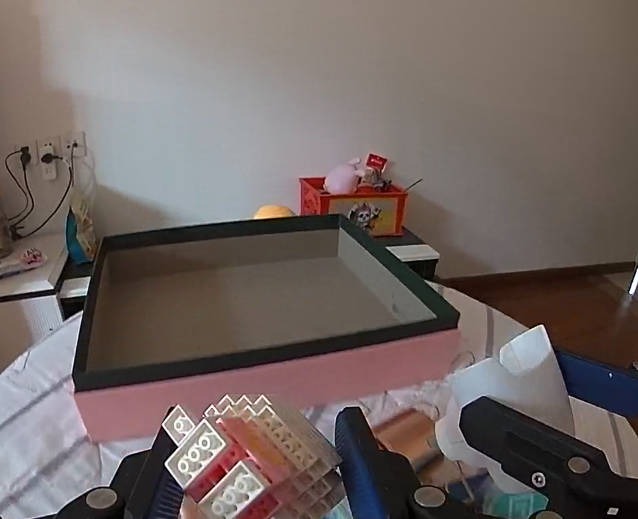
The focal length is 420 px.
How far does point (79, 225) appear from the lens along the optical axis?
110.5 cm

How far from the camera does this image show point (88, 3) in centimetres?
99.0

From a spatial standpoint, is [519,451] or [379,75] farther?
[379,75]

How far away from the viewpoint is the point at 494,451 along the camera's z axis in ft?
0.38

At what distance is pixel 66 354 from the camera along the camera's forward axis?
0.31m

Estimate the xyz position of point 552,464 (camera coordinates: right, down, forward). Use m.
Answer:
(0.069, 0.055, 0.095)

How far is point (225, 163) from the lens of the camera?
1.37 m

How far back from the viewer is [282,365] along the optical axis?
0.852 feet

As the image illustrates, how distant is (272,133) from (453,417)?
136.1 cm

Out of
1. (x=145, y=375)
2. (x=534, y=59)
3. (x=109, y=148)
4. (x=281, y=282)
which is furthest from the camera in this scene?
(x=534, y=59)

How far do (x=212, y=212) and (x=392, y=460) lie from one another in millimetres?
1402

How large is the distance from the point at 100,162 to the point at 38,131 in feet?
0.81

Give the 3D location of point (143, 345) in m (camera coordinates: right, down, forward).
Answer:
(-0.149, 0.071, 0.327)

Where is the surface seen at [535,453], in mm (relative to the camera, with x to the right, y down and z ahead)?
(66, 54, 102)

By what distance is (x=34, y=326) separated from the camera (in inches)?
37.85

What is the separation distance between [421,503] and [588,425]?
298mm

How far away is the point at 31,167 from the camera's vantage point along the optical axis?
3.633ft

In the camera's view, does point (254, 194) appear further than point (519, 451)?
Yes

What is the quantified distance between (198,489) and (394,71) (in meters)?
1.60

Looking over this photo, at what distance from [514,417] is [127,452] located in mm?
234

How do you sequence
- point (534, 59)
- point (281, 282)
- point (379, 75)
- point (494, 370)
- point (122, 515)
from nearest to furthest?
point (122, 515) → point (494, 370) → point (281, 282) → point (379, 75) → point (534, 59)

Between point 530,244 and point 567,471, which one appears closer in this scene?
point 567,471

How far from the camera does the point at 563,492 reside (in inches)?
3.33
